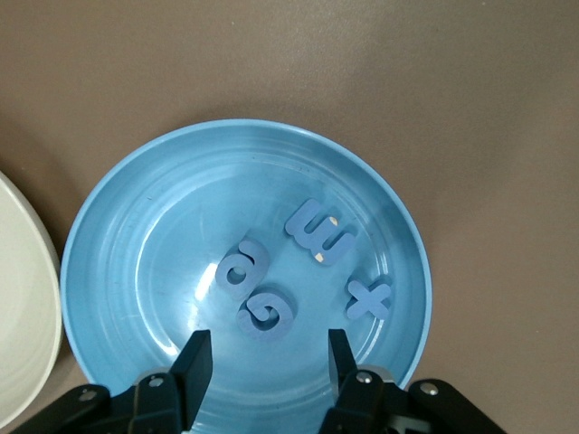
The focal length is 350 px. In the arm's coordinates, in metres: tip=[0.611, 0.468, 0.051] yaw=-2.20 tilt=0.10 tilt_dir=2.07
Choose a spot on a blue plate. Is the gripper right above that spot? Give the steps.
Blue plate: at (210, 185)
Spot straight below the gripper: (275, 306)
Gap right in the picture ~ -0.036 m
Gap up in the picture ~ 0.070 m
Picture right, in the arm's axes = (cos(yaw), sin(yaw)) = (cos(-2.20), sin(-2.20)) = (-0.589, -0.808)
Picture up, in the arm's axes = (-sin(yaw), cos(yaw)) = (0.808, -0.589)
Move = gap right * picture right + gap up * picture up = -0.036 * (-0.589, -0.808) + 0.070 * (0.808, -0.589) = (0.078, -0.012) m
Goal = tip + move = (0.611, 0.468) + (0.078, -0.012) = (0.689, 0.456) m
Length of the move = sqrt(0.078**2 + (-0.012)**2) = 0.079 m
Lined up (within 0.02 m)? 0.079 >= 0.02, so no
